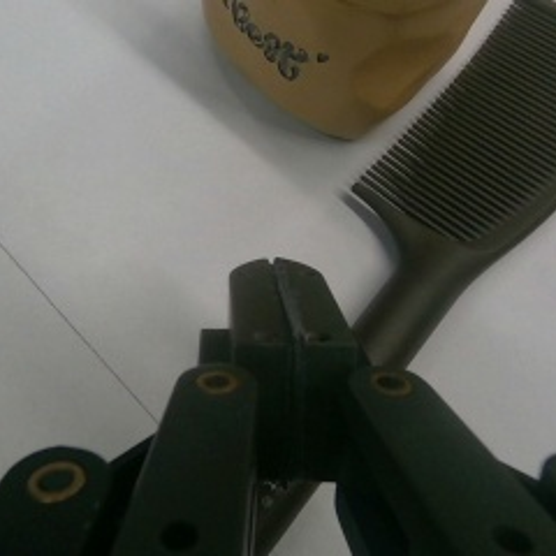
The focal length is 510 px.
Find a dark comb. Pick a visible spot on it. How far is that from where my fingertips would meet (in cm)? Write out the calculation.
Where the fingertips would meet: at (266, 306), depth ≈ 11.2 cm
Dark comb: at (494, 156), depth ≈ 15.9 cm
Forward = object depth − fingertip depth = 15.9 − 11.2 = 4.7 cm
Right of the fingertips ≈ 7.6 cm
Down from the fingertips ≈ -4.5 cm
Straight-line distance = √(forward² + right² + down²) = √(4.7² + 7.6² + (-4.5)²) = 10.0 cm
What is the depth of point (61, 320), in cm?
15.6
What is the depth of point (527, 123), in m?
0.16
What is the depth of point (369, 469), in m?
0.06
